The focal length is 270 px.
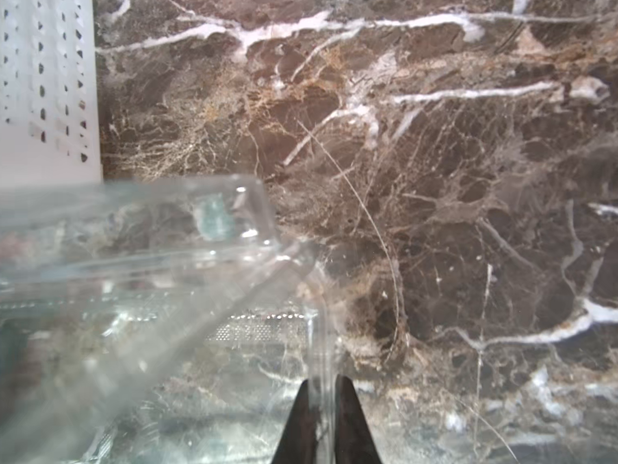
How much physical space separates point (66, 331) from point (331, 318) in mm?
162

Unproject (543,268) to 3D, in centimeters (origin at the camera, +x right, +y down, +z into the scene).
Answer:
(11.4, 1.6, 12.6)

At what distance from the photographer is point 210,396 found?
0.15 meters

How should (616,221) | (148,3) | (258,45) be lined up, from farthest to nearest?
(148,3) > (258,45) > (616,221)

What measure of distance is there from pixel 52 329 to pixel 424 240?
22.5 cm

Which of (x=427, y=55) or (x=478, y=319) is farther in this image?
(x=427, y=55)

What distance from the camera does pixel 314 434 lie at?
71 mm

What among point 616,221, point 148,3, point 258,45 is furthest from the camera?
point 148,3

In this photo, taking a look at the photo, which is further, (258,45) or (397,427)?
(258,45)

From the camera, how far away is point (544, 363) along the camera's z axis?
0.399ft

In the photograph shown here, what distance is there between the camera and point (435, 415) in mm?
128

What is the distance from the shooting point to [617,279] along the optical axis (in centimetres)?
11.9

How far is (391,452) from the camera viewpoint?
130 mm

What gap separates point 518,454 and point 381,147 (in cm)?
15.3

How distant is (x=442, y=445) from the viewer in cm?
12.6

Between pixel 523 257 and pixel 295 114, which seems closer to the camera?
pixel 523 257

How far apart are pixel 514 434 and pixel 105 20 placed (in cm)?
33.4

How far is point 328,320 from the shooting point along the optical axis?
0.14 meters

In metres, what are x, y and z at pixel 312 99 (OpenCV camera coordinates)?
(0.002, -0.072, 0.160)

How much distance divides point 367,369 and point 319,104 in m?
0.14

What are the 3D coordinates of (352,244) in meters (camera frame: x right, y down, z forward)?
(0.024, 0.006, 0.146)

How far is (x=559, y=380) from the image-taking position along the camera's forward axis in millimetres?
119

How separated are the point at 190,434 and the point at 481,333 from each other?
16.0cm
